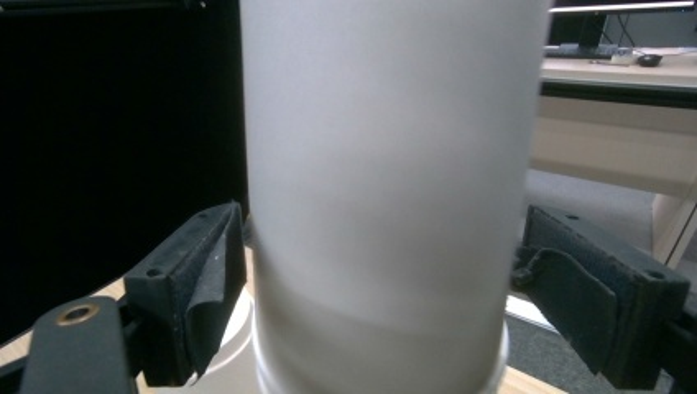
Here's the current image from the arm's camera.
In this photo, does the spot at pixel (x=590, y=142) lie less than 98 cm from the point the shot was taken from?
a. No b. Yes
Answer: a
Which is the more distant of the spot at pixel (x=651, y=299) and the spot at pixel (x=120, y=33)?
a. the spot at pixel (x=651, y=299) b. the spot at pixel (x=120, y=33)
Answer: b
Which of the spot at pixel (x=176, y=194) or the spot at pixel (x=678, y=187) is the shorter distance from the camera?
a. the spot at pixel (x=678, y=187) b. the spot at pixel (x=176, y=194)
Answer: b
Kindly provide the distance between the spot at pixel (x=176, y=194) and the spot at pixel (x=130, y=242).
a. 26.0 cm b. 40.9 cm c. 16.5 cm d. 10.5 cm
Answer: c
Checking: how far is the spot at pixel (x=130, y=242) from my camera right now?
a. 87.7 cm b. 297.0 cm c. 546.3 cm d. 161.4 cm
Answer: a
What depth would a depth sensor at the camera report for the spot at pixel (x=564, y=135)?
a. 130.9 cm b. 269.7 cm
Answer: a
